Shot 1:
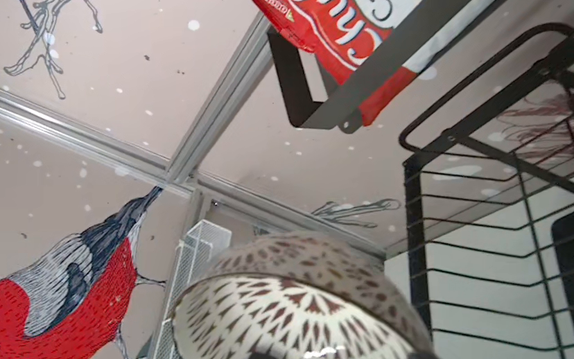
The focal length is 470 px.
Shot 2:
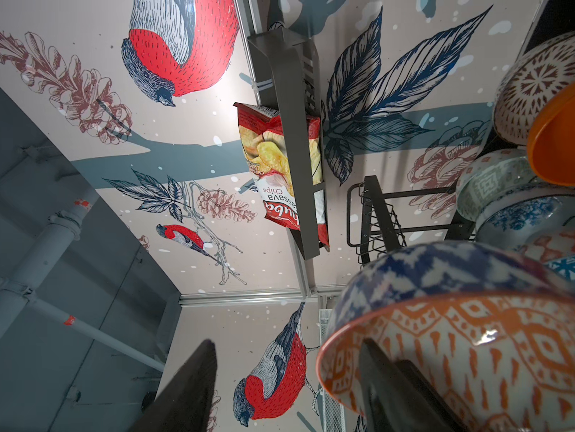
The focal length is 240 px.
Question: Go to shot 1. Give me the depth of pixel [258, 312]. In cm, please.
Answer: That's 26.0 cm.

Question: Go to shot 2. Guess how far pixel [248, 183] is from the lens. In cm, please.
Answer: 63.1 cm from the camera.

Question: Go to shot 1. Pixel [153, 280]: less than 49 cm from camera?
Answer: nope

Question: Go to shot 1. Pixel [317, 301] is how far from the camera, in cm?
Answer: Somewhere near 25.4 cm.

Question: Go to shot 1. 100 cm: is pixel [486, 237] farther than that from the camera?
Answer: nope

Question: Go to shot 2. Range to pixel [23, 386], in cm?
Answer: Its depth is about 206.0 cm.

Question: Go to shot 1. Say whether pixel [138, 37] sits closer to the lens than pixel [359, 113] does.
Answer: nope

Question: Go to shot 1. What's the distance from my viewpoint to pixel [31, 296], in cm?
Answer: About 67.7 cm from the camera.

